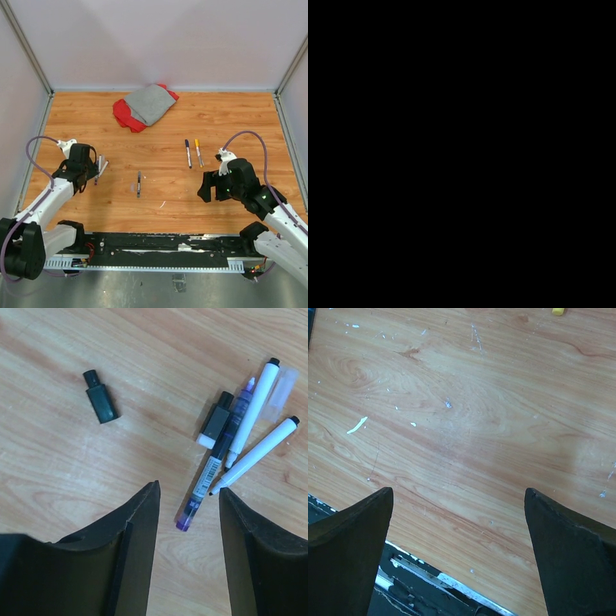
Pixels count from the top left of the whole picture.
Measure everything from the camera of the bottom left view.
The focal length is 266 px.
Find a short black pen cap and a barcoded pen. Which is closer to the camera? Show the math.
Short black pen cap: at (101, 405), depth ≈ 16.7 cm
Barcoded pen: at (207, 475), depth ≈ 18.7 cm
Compare the depths: 16.7 < 18.7
Closer: short black pen cap
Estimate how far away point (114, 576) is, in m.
0.07
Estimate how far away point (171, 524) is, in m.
0.20
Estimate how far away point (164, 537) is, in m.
0.20
